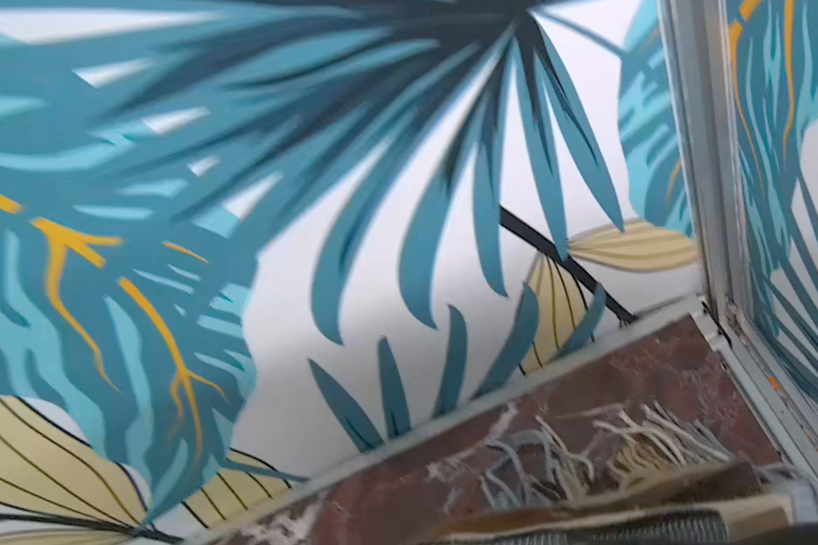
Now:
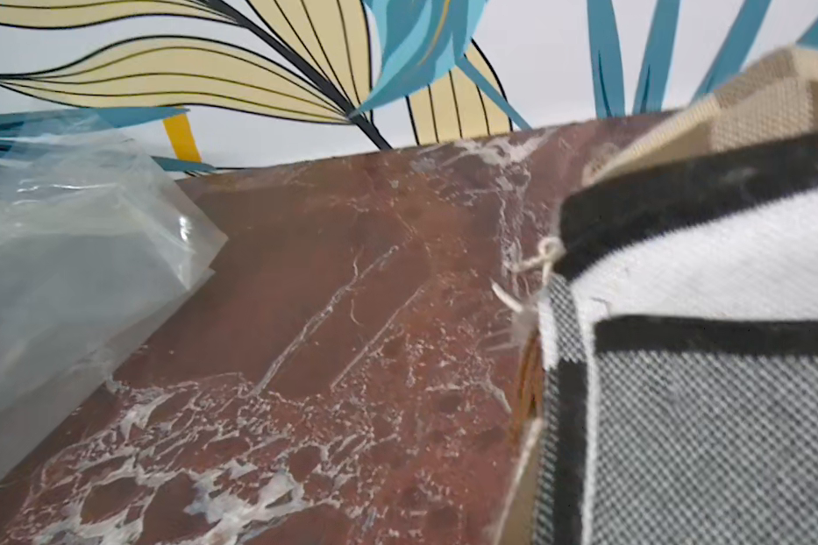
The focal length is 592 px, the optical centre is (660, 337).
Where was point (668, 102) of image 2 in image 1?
[415, 422]
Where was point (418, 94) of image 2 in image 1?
[193, 496]
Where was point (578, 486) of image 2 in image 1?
out of view
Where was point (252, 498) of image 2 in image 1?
out of view
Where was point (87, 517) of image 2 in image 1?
out of view
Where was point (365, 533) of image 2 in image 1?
out of view
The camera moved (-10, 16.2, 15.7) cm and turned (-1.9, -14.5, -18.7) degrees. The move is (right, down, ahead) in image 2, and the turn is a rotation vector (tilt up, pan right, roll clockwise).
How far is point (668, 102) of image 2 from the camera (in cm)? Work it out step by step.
Same point in image 1: (415, 422)
Lens distortion: small, but non-square pixels can throw off triangulation
Estimated depth ≈ 43.1 cm
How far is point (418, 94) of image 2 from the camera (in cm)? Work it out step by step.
Same point in image 1: (193, 496)
Lens distortion: small, but non-square pixels can throw off triangulation
Estimated depth ≈ 42.9 cm
